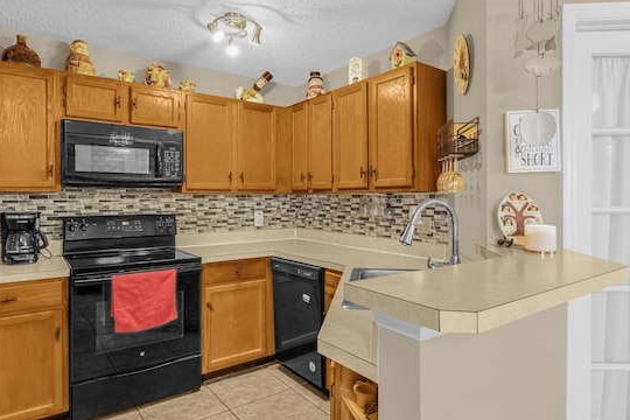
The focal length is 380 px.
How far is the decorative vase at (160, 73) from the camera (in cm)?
289.3
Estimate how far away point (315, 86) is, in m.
3.25
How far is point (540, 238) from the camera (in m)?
1.23
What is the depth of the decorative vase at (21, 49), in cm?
241.6
